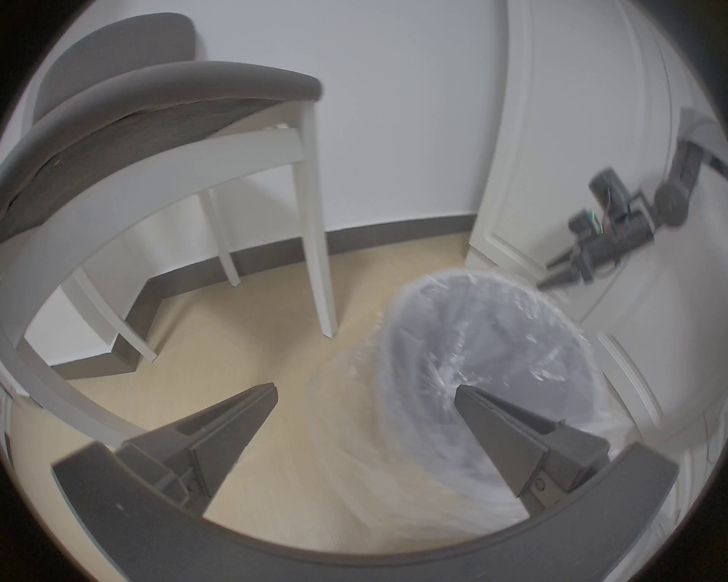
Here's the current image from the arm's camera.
Prompt: How much distance separates the camera from pixel <339, 390>? Use centimeters. No need to be exact. Answer in JSON.
Response: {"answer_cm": 35}

Prompt: I'm wondering how far pixel <509, 189> is from pixel <518, 217>. Use centimeters. No need to be exact. Answer in JSON.
Response: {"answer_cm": 8}

Prompt: Next: pixel <424, 188> or pixel <323, 412>, which is closer to the camera? Answer in JSON.
Response: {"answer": "pixel <323, 412>"}

Prompt: pixel <536, 317> or pixel <367, 433> nearer to camera
Answer in JSON.
Response: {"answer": "pixel <536, 317>"}

